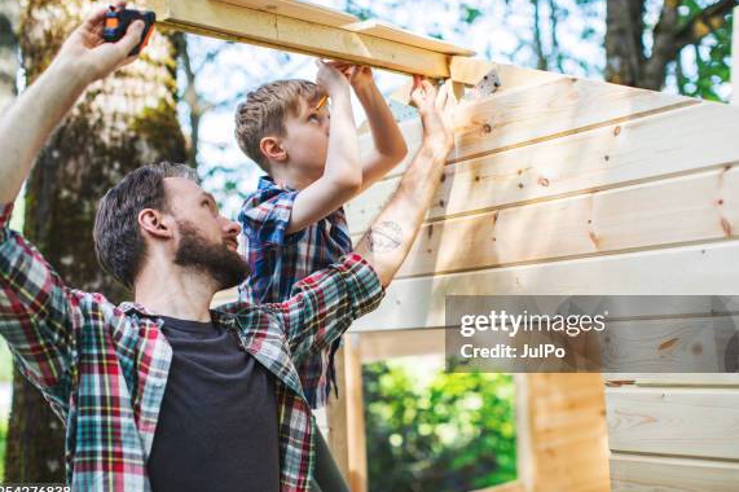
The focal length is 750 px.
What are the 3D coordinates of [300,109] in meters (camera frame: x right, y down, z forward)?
(-0.21, -0.42, 2.27)

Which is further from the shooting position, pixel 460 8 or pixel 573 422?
pixel 460 8

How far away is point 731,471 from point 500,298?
33.7 inches

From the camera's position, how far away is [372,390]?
8680mm

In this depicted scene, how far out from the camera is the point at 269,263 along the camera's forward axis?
225 cm

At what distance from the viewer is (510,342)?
2.46m

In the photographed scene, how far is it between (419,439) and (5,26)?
19.3 feet

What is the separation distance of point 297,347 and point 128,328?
503mm

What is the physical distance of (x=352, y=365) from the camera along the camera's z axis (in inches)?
126

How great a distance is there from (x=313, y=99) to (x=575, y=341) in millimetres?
1090

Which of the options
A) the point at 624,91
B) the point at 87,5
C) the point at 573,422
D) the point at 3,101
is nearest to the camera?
the point at 624,91

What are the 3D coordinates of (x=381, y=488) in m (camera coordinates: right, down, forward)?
(0.13, 2.69, 8.26)

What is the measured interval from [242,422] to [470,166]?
1268 millimetres

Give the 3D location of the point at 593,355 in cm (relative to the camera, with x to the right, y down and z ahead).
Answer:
(67, 33, 222)

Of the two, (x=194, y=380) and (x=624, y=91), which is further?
(x=624, y=91)

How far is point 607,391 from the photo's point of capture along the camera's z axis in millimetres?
2189

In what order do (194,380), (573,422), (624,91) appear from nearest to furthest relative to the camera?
(194,380)
(624,91)
(573,422)

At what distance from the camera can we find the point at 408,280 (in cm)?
275

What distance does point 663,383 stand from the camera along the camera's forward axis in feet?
6.74

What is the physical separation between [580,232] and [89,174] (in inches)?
97.5

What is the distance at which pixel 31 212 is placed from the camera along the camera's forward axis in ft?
12.2

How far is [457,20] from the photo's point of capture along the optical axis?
294 inches

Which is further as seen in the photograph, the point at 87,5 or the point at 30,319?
the point at 87,5
